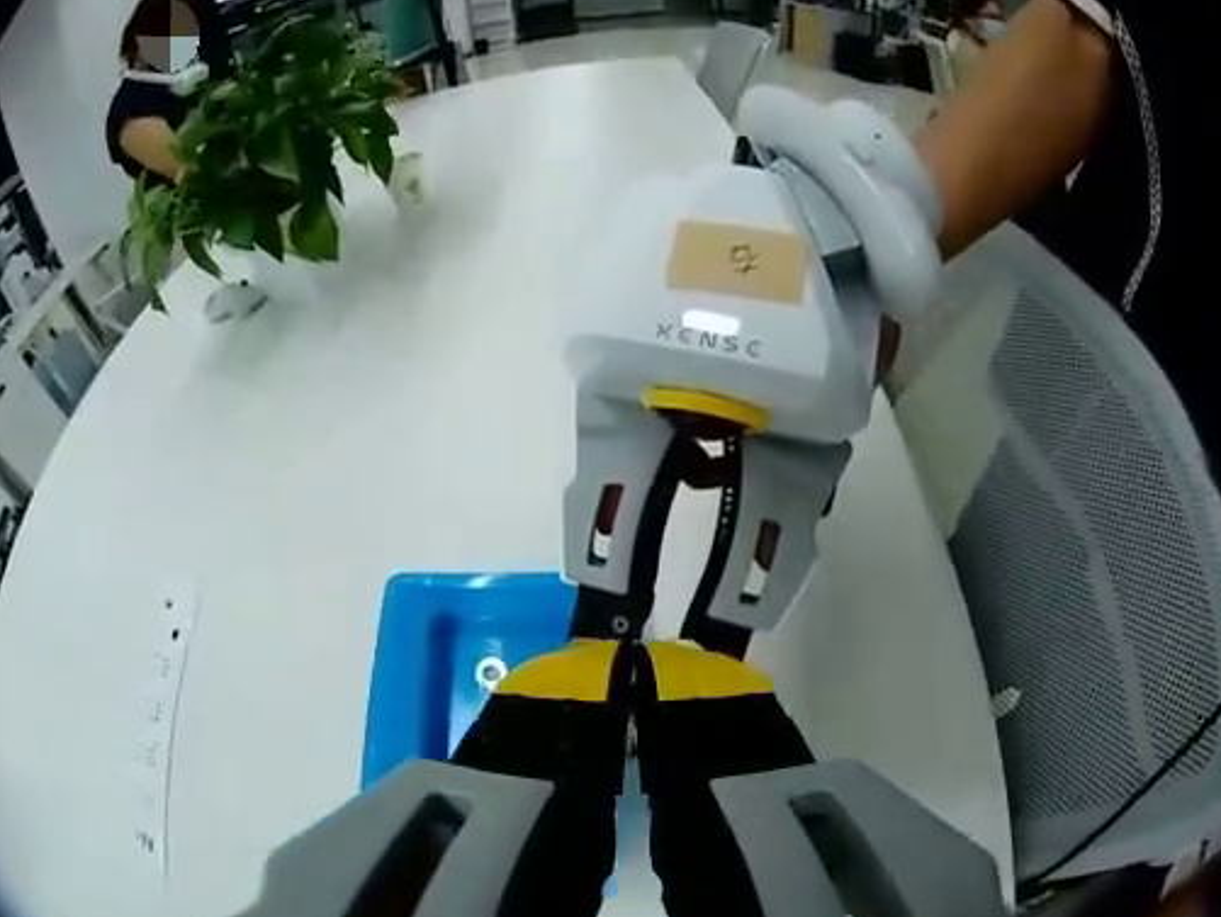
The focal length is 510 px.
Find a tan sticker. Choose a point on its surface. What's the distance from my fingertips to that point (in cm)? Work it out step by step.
Where the fingertips would meet: pixel (640, 651), depth ≈ 11.6 cm
Tan sticker: pixel (728, 261), depth ≈ 8.7 cm
Ahead = object depth − fingertip depth = 8.7 − 11.6 = -2.9 cm
Right of the fingertips ≈ 1.5 cm
Down from the fingertips ≈ -8.5 cm
Distance = √(ahead² + right² + down²) = √((-2.9)² + 1.5² + (-8.5)²) = 9.1 cm
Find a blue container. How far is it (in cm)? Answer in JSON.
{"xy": [453, 628], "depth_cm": 27.9}
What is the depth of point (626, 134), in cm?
80.3
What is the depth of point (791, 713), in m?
0.233
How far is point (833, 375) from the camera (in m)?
0.086
